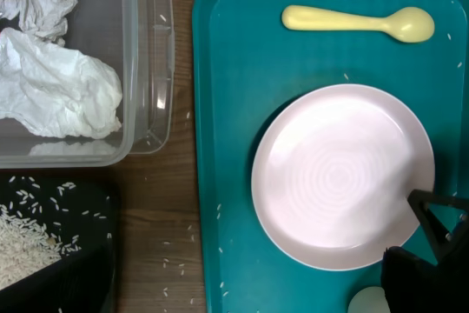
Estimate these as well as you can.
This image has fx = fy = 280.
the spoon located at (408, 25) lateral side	Right.
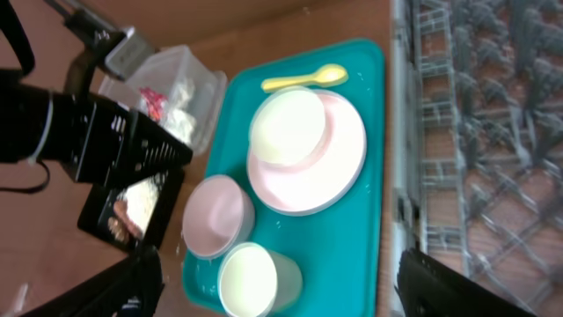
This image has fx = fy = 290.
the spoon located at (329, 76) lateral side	Right.
